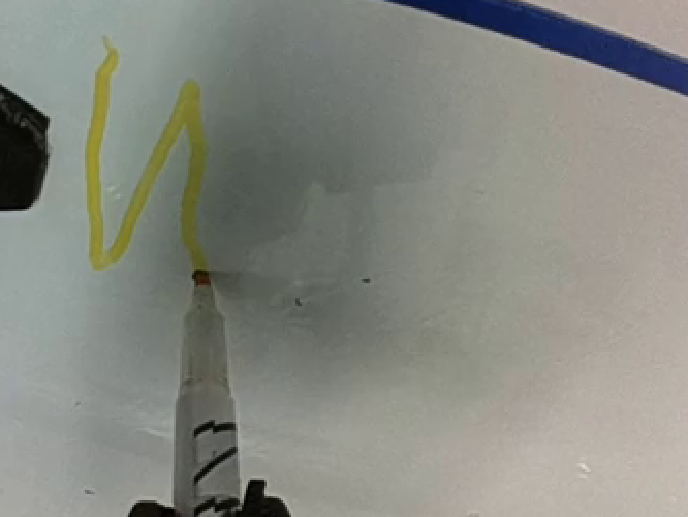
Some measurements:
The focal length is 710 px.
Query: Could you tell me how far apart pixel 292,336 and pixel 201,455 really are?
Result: 5.2 centimetres.
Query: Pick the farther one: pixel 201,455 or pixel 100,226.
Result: Pixel 100,226.
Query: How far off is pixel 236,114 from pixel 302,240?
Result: 2.9 centimetres.
